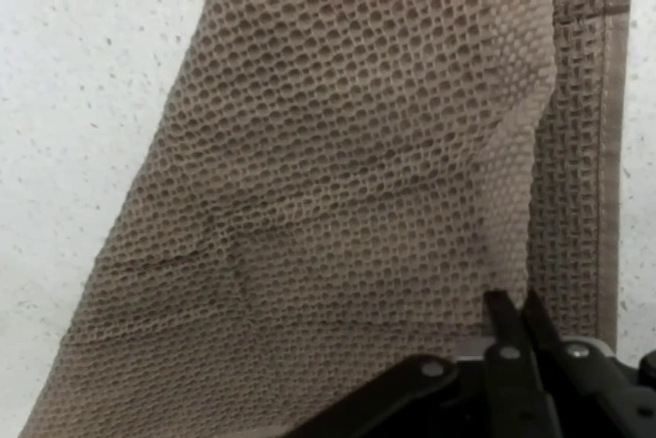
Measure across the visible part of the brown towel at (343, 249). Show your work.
True size ~ 19.1 cm
Endpoints: (103, 249), (615, 249)
Size in pixels = 615 - 103 = 512 px
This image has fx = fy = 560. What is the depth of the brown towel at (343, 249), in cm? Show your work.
Depth = focal length * true size / size in pixels = 560 * 19.1 / 512 = 20.9 cm
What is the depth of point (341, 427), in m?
0.101
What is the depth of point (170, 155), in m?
0.201
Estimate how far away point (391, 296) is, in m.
0.205
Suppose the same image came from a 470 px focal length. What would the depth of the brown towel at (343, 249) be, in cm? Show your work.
Depth = focal length * true size / size in pixels = 470 * 19.1 / 512 = 17.5 cm
